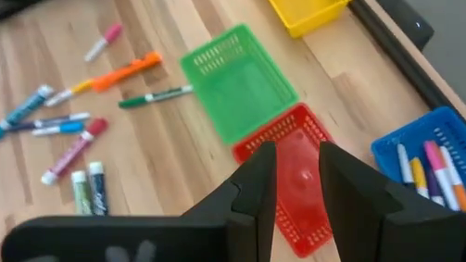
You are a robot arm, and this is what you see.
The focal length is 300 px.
If the pink-capped marker @ x=431, y=148 were moved slightly leftward in the frame, would it get farther from the green-and-white marker @ x=131, y=103 in the image?
Options: no | yes
Answer: no
If the photo is cropped starting at the upper edge, would the green-and-white marker @ x=131, y=103 be removed before the pink-capped marker @ x=431, y=148?
Options: no | yes
Answer: yes
Suppose a gust pushed the pink-capped marker @ x=431, y=148 leftward in the camera's view. Would that bring it nearer to the green-and-white marker @ x=131, y=103 side to side?
Options: no | yes
Answer: yes
Plotting raw top-origin pixel (x, y) centers on a standard y-up chart, which point sits nearer the chart's top, the pink-capped marker @ x=431, y=148 or the green-and-white marker @ x=131, y=103?
Options: the green-and-white marker | the pink-capped marker
Answer: the pink-capped marker
